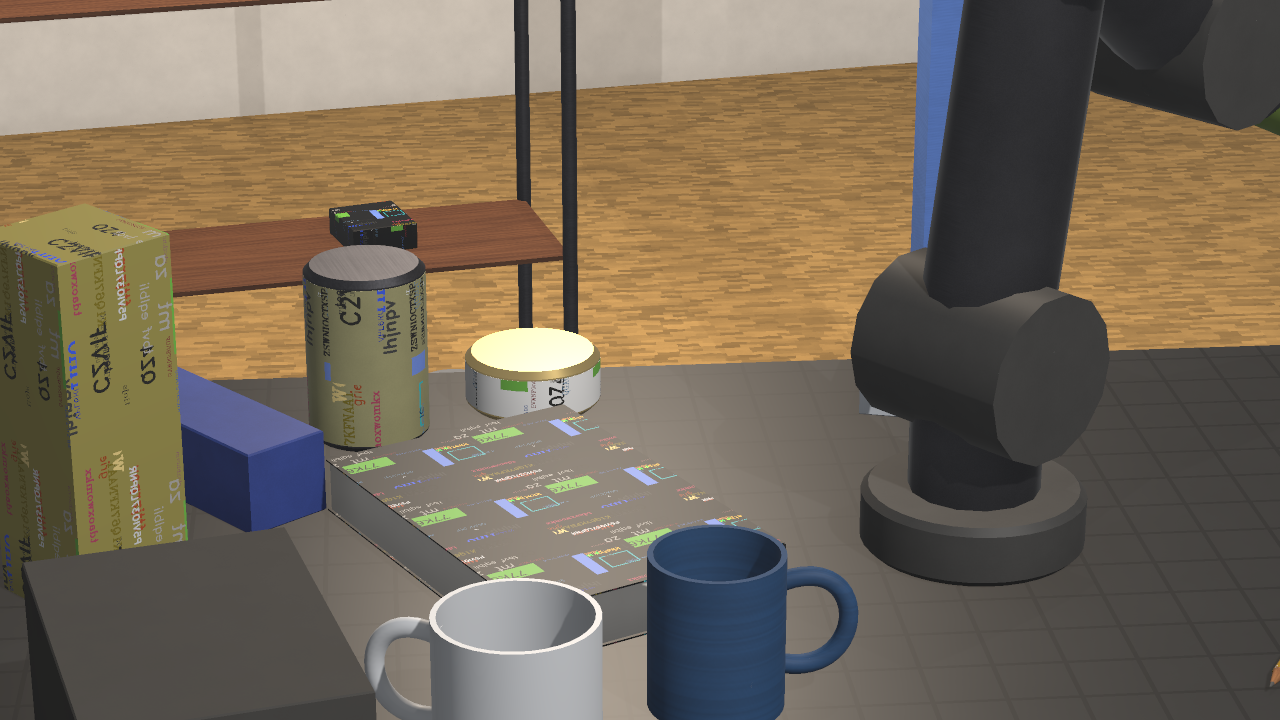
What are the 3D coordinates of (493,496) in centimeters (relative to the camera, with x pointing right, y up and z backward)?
(-8.2, -7.6, -163.9)

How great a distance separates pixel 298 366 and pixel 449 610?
235.2 cm

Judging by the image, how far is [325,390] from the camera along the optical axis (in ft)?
5.803

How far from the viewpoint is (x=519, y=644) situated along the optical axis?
143.9 cm

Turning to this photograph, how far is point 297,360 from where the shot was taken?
3.755 meters

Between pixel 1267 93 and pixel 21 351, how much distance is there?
730mm

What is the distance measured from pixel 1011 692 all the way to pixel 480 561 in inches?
11.35

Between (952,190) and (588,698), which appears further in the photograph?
(952,190)

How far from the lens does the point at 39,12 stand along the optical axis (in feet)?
9.670

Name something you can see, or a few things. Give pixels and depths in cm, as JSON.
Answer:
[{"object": "mug", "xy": [729, 623], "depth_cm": 142.6}]

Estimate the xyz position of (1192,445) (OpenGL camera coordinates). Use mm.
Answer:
(336, -52, -1789)

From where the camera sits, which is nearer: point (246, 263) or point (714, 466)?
point (714, 466)

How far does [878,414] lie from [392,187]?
8.730ft

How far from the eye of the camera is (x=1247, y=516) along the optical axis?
1.691m

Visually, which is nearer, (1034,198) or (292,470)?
(1034,198)

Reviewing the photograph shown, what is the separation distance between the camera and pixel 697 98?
487.4cm

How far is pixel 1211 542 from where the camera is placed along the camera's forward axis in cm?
165.8

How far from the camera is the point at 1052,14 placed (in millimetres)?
1534
